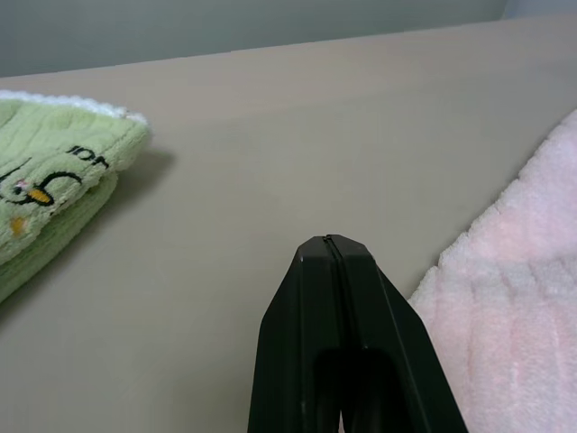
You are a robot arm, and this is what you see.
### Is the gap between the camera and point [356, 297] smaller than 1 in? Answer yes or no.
no

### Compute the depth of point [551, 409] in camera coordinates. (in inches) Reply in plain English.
It's 4.5 in away.

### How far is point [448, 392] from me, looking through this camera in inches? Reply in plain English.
Looks like 2.2 in.

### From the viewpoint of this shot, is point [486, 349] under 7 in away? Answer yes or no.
yes

